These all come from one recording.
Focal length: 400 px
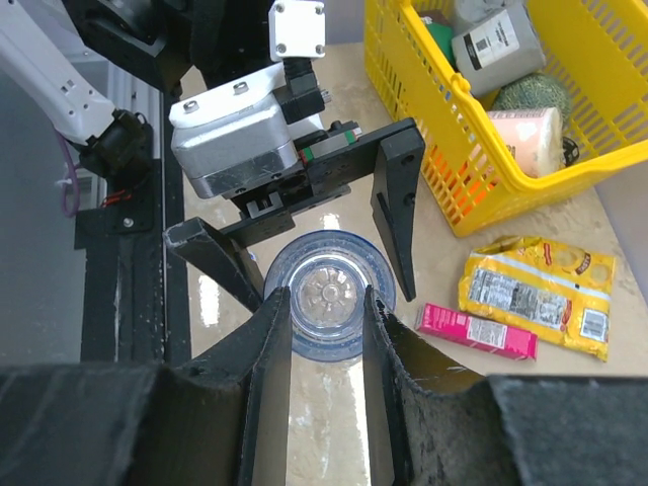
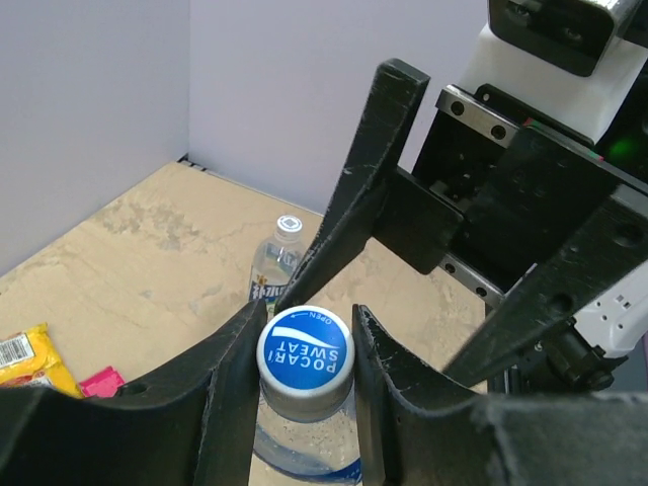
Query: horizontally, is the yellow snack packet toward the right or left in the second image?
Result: left
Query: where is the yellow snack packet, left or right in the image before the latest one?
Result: right
